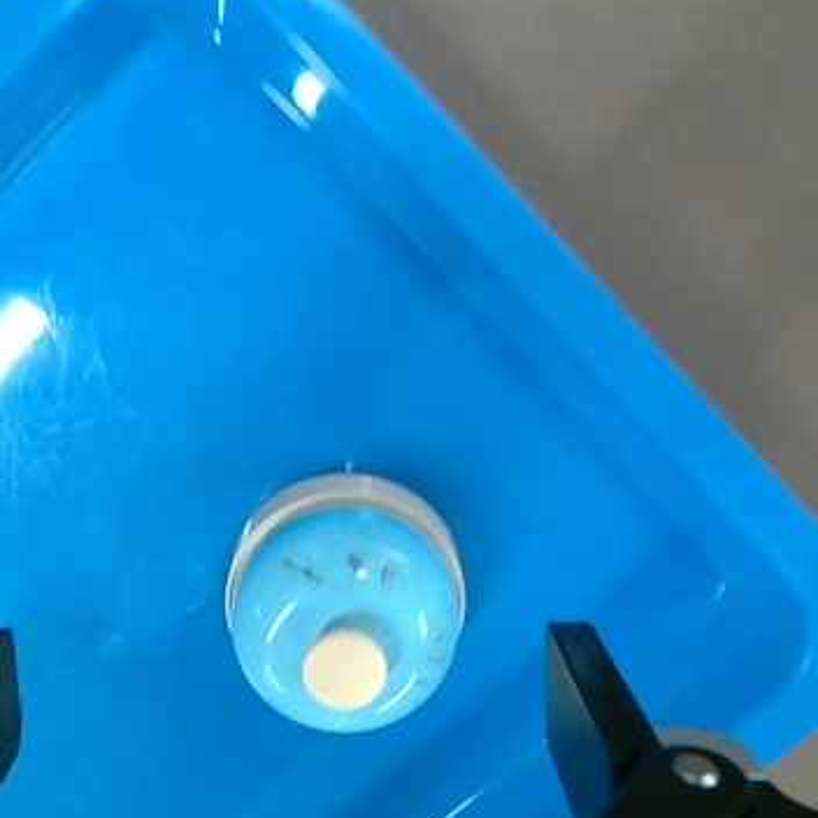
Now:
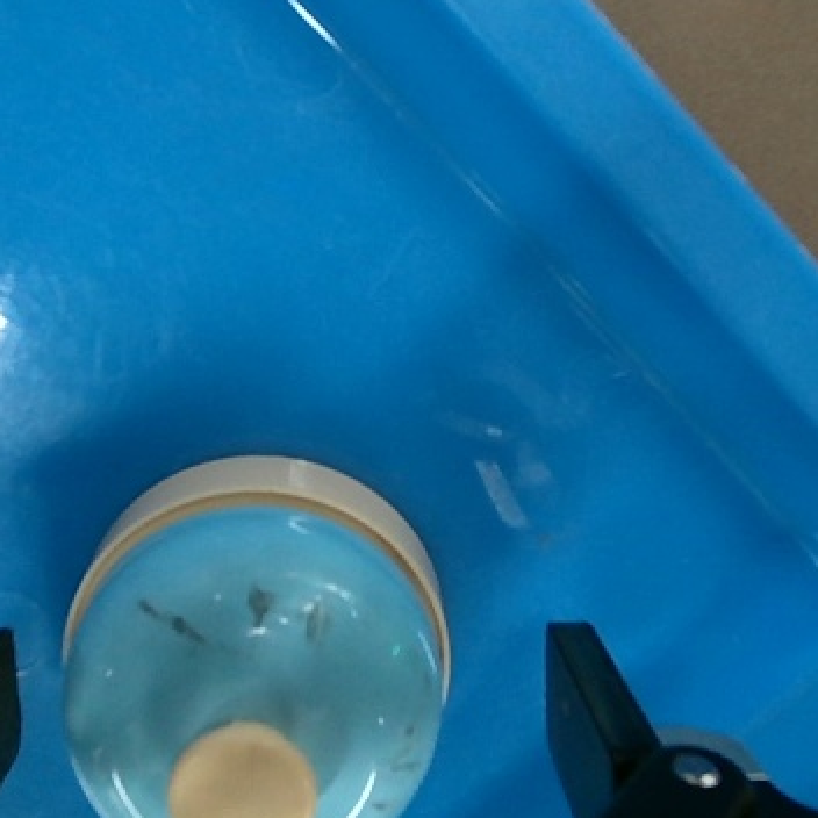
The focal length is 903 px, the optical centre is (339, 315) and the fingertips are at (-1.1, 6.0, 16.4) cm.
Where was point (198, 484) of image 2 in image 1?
[310, 491]
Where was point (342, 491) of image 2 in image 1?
[394, 493]
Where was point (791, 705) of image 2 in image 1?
[685, 637]
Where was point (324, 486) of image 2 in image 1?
[383, 491]
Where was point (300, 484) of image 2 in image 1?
[369, 491]
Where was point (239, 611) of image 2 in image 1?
[342, 566]
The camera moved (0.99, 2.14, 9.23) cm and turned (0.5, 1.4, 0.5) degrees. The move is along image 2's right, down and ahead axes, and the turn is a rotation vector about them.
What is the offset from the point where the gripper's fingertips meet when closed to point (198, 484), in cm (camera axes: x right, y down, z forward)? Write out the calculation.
Same point in image 1: (310, 491)
Lens distortion: small
Corrected for the turn = (310, 491) rotated by (-0.5, -1.4, -0.5) degrees = (289, 500)
Disparity in x = 289 - 198 = 91 px
Pixels from centre = 289 - 339 = -50 px
Depth = (focal length * move right - pixels from centre * move ahead) / disparity = (903 * 0.99 - (-50) * 9.23) / 91 = (893.97 - (-461.5)) / 91 = 1355.47 / 91 = 14.9 cm
Right of the camera = (x - centre x) * depth / focal length = (198 - 339) * 14.9 / 903 = -2.3 cm
Down from the camera = (y - centre y) * depth / focal length = (484 - 315) * 14.9 / 903 = 2.8 cm
From the fingertips = (right, down, depth) - fingertips = (-2.3, 2.8, 14.9) - (-1.1, 6.0, 16.4) = (-1.2, -3.2, -1.5) cm
Is that point where the fingertips would close? no
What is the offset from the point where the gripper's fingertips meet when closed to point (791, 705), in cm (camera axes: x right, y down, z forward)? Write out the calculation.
Same point in image 1: (685, 637)
Lens distortion: small
Corrected for the turn = (685, 637) rotated by (-0.5, -1.4, -0.5) degrees = (664, 640)
Disparity in x = 664 - 791 = -127 px
Pixels from centre = 664 - 339 = 325 px
Depth = (focal length * move right - pixels from centre * move ahead) / disparity = (903 * 0.99 - 325 * 9.23) / (-127) = (893.97 - 2999.75) / (-127) = -2105.78 / (-127) = 16.6 cm
Right of the camera ~ 8.4 cm
Down from the camera ~ 7.3 cm
From the fingertips = (right, down, depth) - fingertips = (8.4, 7.3, 16.6) - (-1.1, 6.0, 16.4) = (9.5, 1.3, 0.2) cm
Is that point where the fingertips would close? no
